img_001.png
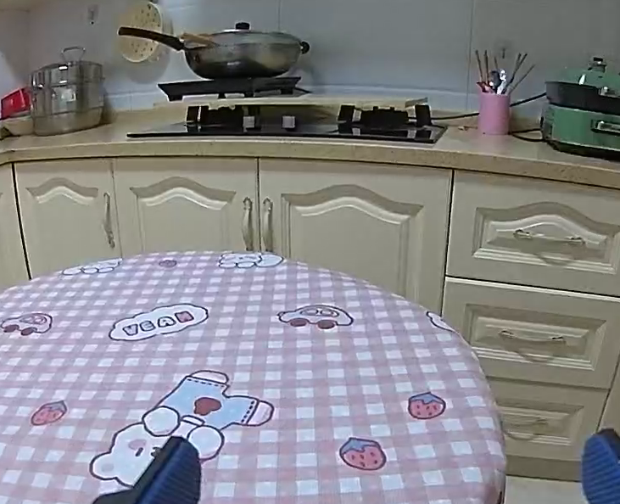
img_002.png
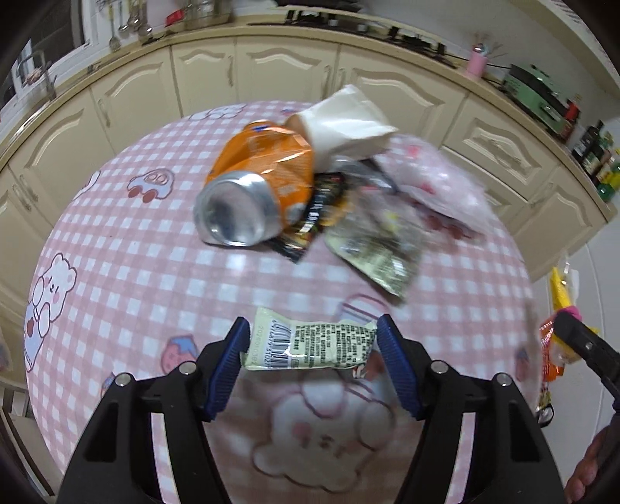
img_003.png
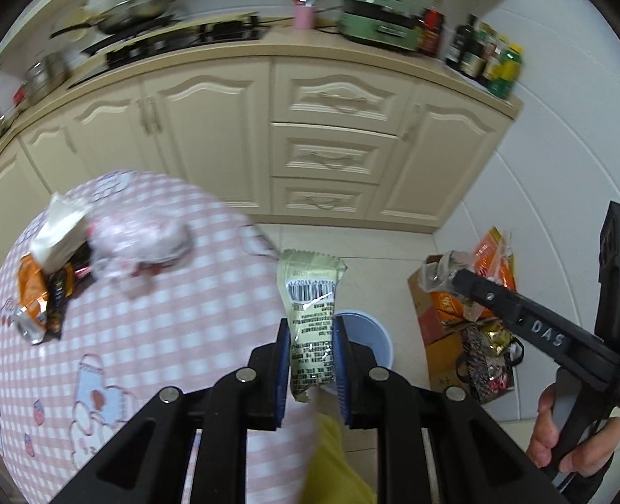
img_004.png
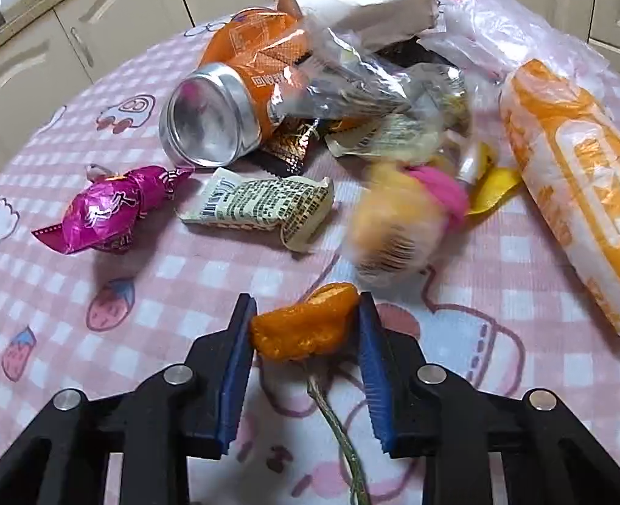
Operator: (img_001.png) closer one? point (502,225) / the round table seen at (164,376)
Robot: The round table seen at (164,376)
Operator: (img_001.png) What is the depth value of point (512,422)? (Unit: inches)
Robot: 43.2 inches
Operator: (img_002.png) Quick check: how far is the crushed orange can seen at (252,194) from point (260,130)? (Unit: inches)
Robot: 2.6 inches
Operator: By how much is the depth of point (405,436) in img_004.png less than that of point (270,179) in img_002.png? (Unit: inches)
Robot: 3.1 inches
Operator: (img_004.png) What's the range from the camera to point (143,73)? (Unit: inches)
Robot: 11.6 inches
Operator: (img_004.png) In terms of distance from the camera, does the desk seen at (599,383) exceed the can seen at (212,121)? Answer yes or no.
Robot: No
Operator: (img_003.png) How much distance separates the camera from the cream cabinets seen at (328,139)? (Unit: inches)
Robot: 30.0 inches
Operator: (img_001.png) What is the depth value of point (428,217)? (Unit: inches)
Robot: 40.0 inches
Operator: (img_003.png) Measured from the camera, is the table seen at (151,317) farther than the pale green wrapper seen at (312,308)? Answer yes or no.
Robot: Yes
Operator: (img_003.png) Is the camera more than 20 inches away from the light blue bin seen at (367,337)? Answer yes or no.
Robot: Yes
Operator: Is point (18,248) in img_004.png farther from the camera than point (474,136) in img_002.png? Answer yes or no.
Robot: No
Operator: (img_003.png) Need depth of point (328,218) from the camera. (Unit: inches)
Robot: 43.7 inches
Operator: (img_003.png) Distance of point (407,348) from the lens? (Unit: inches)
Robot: 35.9 inches
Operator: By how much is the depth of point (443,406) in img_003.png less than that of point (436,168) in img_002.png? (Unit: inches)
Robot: 4.6 inches
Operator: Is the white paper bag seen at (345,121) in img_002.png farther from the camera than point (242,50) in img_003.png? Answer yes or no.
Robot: No
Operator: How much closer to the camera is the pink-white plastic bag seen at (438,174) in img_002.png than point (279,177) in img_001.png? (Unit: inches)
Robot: 36.1 inches
